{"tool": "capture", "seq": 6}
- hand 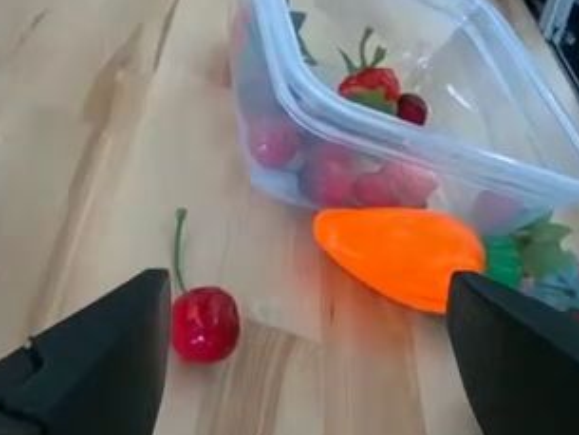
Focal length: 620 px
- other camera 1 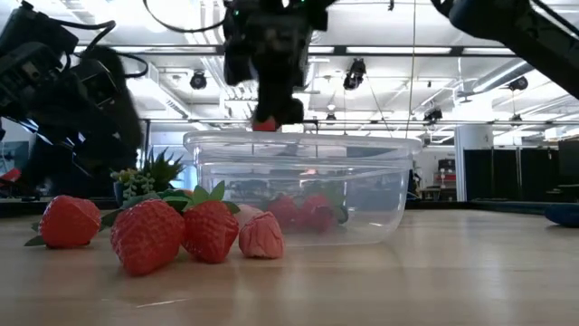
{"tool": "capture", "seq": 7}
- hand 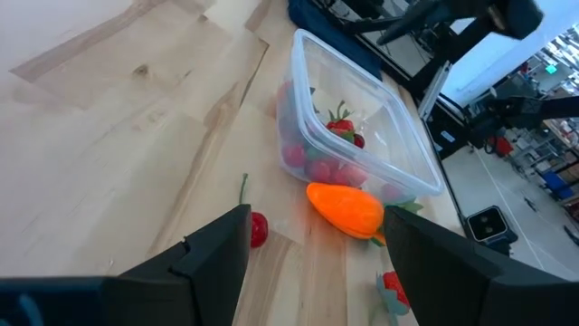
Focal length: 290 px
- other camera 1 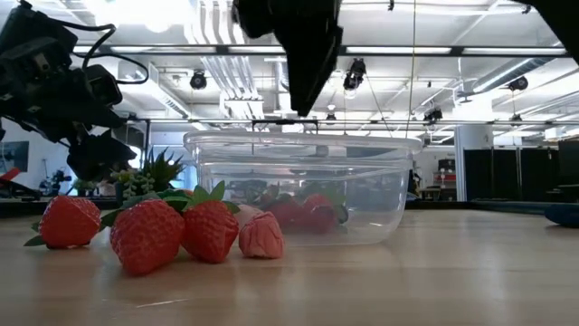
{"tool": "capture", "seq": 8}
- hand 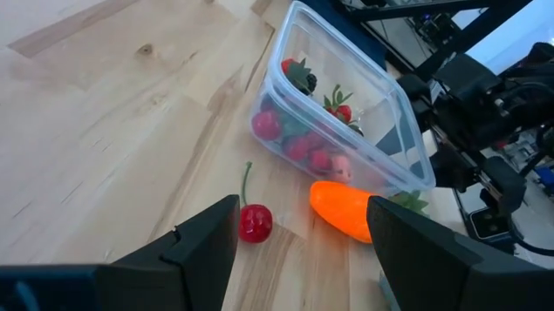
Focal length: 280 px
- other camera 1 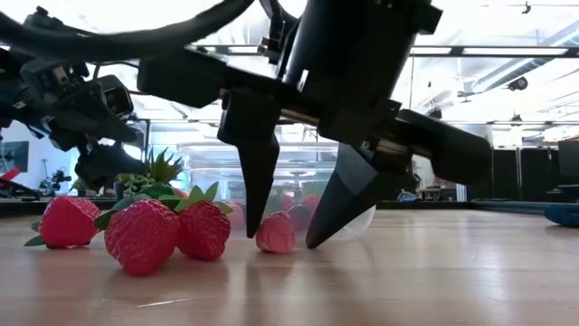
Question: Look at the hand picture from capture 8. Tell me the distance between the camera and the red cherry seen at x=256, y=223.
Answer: about 15.6 centimeters

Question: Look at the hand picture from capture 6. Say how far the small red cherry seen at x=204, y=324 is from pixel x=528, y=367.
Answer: about 10.3 centimeters

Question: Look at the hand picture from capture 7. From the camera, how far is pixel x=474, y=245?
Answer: about 7.2 centimeters

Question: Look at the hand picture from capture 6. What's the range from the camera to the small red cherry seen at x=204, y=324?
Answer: about 17.0 centimeters

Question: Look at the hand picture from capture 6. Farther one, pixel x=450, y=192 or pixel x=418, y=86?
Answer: pixel x=418, y=86

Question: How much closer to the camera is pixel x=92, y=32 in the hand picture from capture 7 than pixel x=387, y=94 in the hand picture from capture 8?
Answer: 10.8 centimeters

